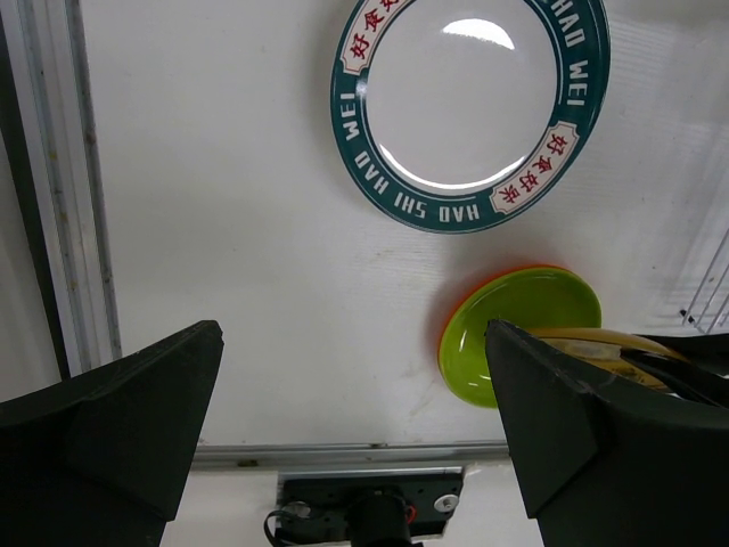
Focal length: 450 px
### How far is the surface at (231, 439) located from the orange-red plate at (449, 337)?
About 226 mm

### Guess how far the surface at (557, 396) is from the lens.
About 94 mm

### Depth reading at the orange-red plate at (449, 337)?
About 384 mm

### Tell me the distance from the viewpoint to the surface at (296, 229).
About 333 mm

### The surface at (334, 177) and the surface at (185, 507): which one is nearer to the camera?
The surface at (334, 177)

### Tell me how far into the scene the surface at (231, 439) sits, measured from the camera.
About 420 mm

### Does the surface at (668, 481) appear closer to the camera than the surface at (168, 210) in this picture? True or false?
True

### how far apart the surface at (296, 229) and the surface at (668, 481)
About 296 mm

